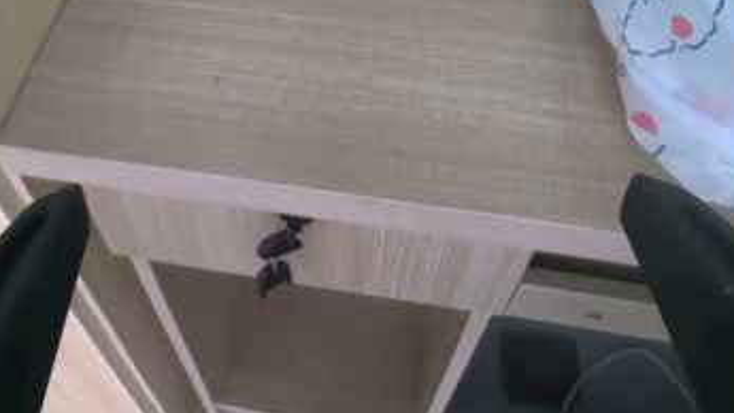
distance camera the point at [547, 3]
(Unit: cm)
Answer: 47 centimeters
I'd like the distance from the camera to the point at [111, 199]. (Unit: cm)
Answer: 44 centimeters
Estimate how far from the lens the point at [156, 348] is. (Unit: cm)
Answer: 73 centimeters
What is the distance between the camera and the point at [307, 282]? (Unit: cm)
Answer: 50 centimeters
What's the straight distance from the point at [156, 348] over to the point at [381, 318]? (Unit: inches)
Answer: 14 inches
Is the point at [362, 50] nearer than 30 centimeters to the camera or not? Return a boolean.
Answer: False
